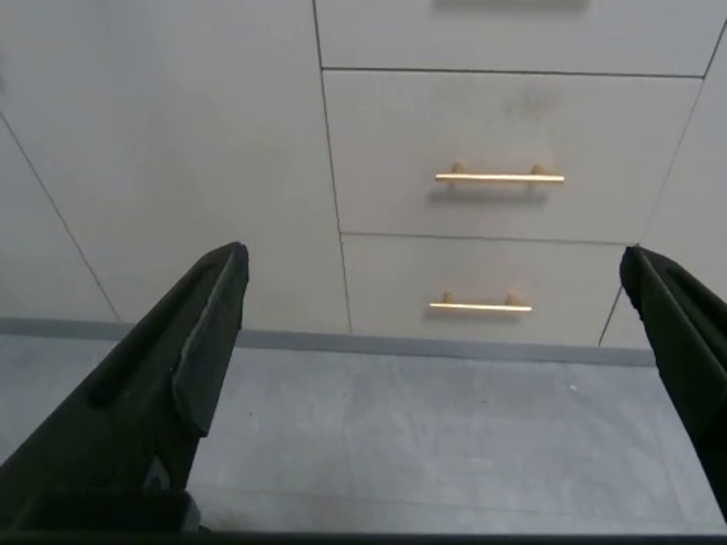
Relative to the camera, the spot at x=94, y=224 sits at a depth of 76.9 centimeters.
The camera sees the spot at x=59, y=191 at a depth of 72.8 centimeters.
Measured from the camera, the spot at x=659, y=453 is 68.4 centimeters away.
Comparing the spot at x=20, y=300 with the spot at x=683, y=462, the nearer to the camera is the spot at x=683, y=462.
